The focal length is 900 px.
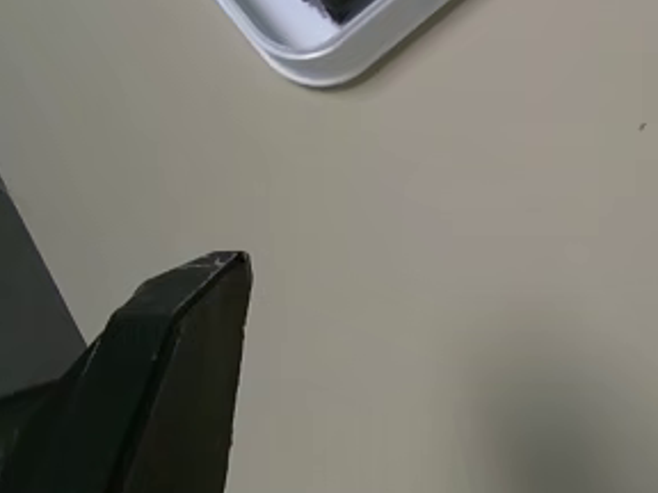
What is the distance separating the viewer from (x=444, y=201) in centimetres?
19.6

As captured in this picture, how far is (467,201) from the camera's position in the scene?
194 millimetres

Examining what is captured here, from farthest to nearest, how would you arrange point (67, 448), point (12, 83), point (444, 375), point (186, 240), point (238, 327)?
1. point (12, 83)
2. point (186, 240)
3. point (444, 375)
4. point (238, 327)
5. point (67, 448)

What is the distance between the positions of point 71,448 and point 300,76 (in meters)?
0.14

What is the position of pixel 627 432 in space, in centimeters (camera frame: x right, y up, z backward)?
(5.9, -3.7, -17.3)

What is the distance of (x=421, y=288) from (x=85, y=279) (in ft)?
0.26

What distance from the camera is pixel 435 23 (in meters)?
0.21

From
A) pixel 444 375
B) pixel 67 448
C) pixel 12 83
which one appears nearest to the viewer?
pixel 67 448

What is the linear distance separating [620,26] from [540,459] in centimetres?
9.5

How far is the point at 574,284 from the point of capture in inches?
7.21

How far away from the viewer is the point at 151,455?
86 mm

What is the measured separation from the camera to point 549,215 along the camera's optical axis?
18.8 centimetres

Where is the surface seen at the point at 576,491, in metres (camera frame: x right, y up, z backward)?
(0.049, -0.048, -0.174)

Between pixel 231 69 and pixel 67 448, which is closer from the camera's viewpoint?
pixel 67 448

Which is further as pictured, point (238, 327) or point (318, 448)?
point (318, 448)

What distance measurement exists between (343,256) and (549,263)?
1.77 inches

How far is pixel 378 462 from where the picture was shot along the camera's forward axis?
0.19 metres

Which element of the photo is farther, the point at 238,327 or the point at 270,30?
the point at 270,30

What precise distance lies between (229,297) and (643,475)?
0.10m

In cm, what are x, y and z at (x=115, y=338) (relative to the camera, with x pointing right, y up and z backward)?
(-2.1, -0.9, -9.5)

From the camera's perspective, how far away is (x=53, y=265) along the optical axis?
0.730ft

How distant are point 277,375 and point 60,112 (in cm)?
8.8

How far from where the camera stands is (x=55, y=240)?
0.734ft
